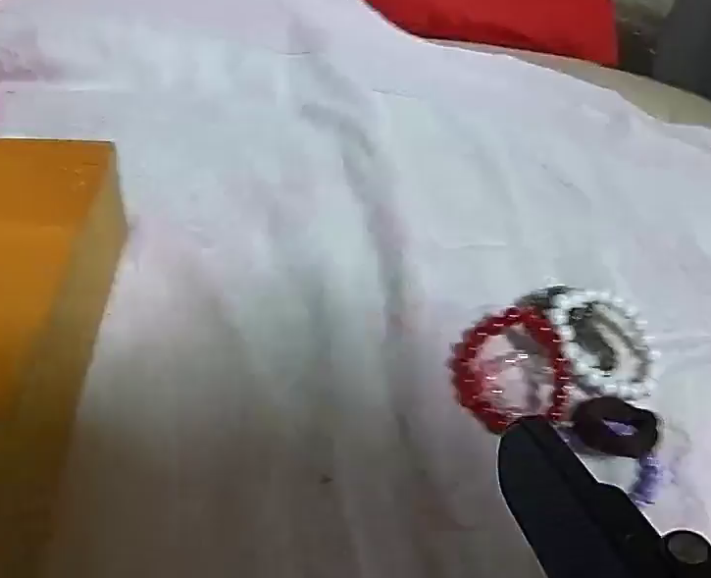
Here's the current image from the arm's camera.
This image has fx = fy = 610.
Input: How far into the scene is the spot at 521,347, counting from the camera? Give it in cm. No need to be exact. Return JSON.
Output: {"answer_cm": 30}
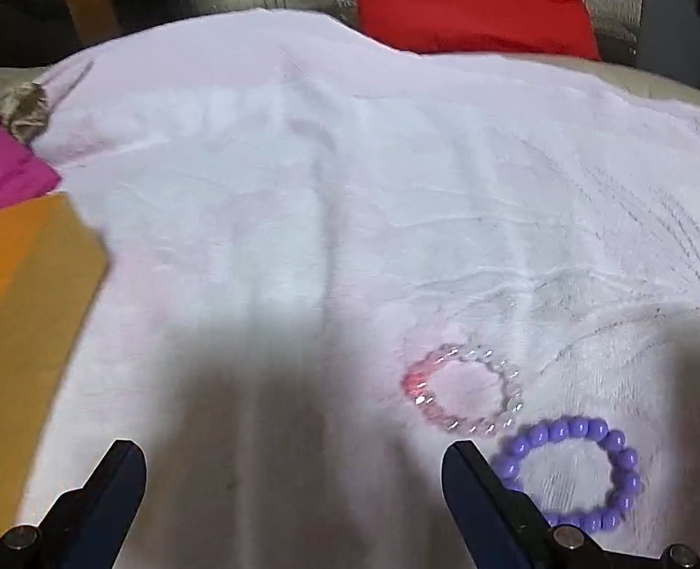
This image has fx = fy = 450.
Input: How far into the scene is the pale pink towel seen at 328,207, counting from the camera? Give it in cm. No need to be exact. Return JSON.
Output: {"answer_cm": 28}
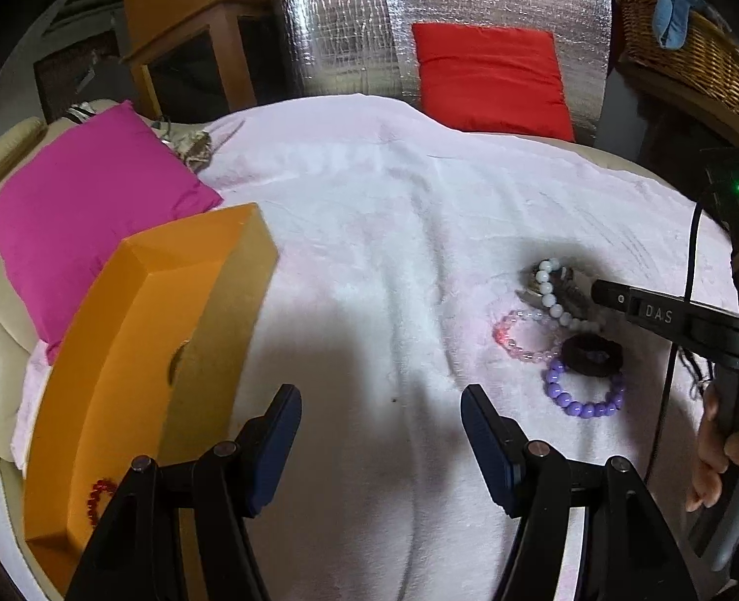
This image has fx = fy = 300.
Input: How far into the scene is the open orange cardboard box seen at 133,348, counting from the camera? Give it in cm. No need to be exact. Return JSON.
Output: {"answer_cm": 23}
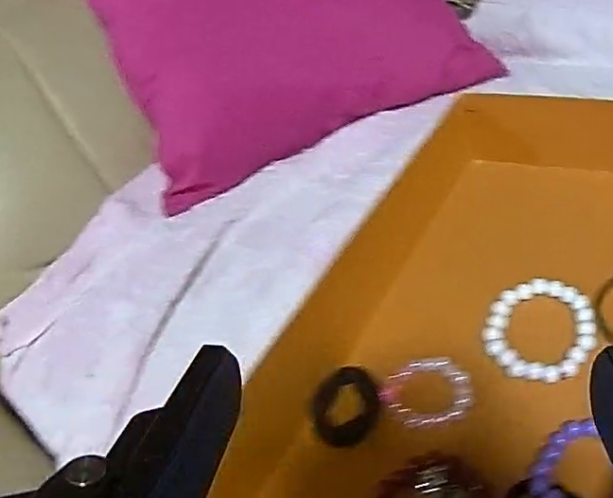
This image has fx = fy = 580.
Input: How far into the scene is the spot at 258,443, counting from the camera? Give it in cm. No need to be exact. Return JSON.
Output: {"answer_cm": 29}
